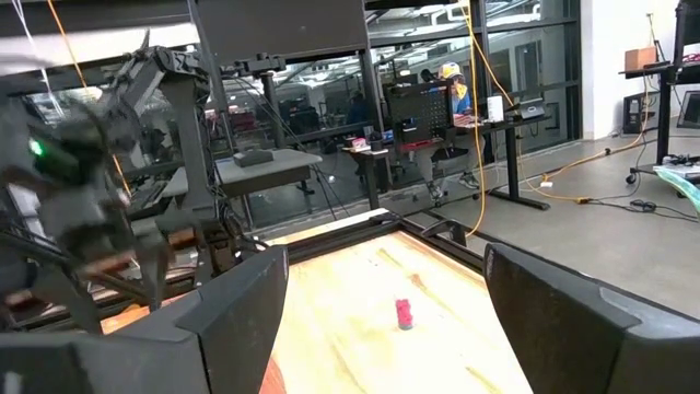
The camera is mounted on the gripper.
**Based on this photo, what's the distance between the spot at column 627, row 124 and the spot at column 540, row 61? In metres, please. Roughly is fine.**
1.5 m

**Does the camera see the spot at column 540, row 61 from a shorter distance than the spot at column 446, row 113? Return a boolean.**
False

**What's the length of the vector from the spot at column 446, row 113 to the spot at column 506, row 69? In metres, please. Roughly is fine.**
2.1 m

**Range to the spot at column 627, row 124? In metres, please. Roughly is fine.**
4.5 m

**How much distance separates the camera from the spot at column 656, row 196? In metres, please. Roughly is fine.**
2.8 m

**Range to the spot at column 151, row 200? In metres, please. Roughly is fine.**
1.1 m

